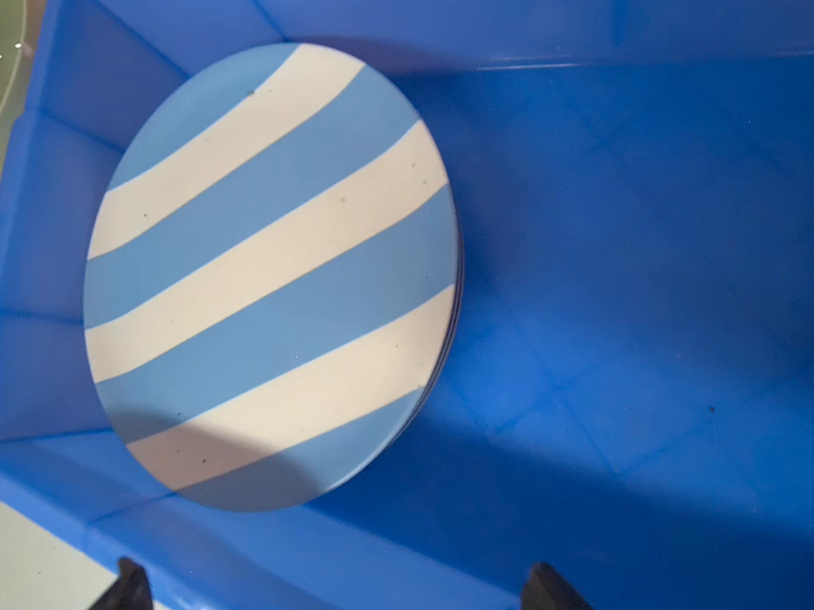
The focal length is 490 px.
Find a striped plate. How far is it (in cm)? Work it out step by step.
Position in the image: (270, 299)
Opposite edges: (272, 45), (272, 509)
Size in pixels = 509 - 45 = 464 px
Physical size: about 20.0 cm
Distance from the camera = focal length * physical size / size in pixels = 490 * 20.0 / 464 = 21.1 cm
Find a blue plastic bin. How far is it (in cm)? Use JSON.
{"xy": [731, 84], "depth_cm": 18.8}
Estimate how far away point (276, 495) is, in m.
0.21
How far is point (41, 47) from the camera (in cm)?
24.3
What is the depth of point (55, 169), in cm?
25.2
